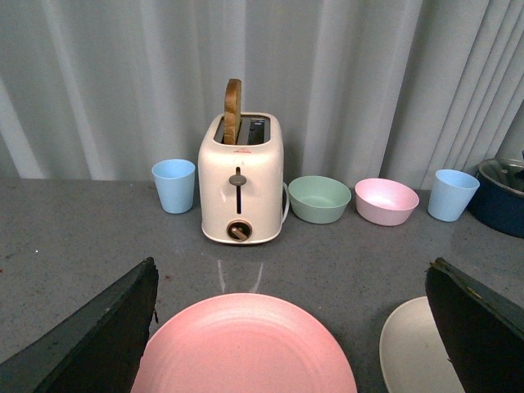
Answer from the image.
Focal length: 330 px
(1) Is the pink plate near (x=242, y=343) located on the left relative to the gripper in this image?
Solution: yes
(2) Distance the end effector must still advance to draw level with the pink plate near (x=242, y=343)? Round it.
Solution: 18 cm
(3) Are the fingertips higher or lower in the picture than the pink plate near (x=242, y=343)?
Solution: higher
